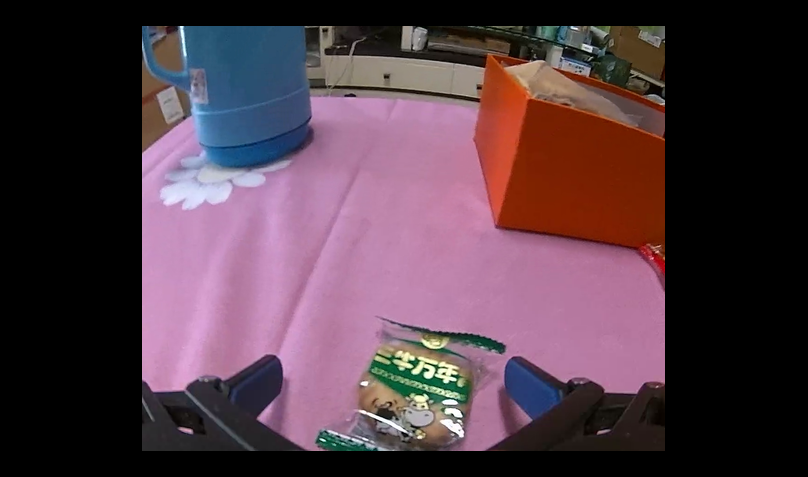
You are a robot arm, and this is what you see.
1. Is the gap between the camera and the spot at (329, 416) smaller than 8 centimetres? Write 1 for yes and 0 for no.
0
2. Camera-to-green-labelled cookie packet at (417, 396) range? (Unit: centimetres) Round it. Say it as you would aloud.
Thirteen centimetres.
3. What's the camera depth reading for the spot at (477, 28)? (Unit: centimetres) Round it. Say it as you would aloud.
One hundred thirty-one centimetres.
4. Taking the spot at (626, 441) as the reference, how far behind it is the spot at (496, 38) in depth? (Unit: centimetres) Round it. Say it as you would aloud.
One hundred twenty-nine centimetres.
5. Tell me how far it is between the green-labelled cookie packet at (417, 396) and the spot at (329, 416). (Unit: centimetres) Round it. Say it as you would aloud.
Four centimetres.
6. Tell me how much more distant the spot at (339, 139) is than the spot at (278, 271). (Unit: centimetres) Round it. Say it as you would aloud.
Fifteen centimetres.
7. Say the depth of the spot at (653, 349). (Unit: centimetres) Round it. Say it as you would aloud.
Seventeen centimetres.
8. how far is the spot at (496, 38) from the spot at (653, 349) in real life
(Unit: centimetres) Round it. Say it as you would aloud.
One hundred fifty-five centimetres.
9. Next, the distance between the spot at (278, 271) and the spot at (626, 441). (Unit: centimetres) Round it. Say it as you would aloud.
Twenty centimetres.
